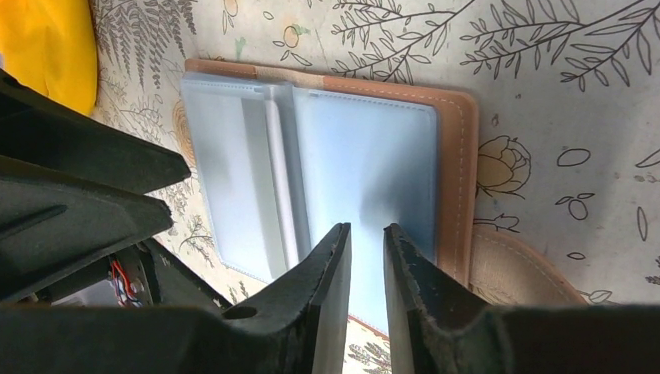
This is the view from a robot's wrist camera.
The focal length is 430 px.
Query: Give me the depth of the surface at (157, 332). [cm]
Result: About 3.4 centimeters
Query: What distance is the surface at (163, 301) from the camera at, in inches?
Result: About 15.8 inches
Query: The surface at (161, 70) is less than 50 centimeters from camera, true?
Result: Yes
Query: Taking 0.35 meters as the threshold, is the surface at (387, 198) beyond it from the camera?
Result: No
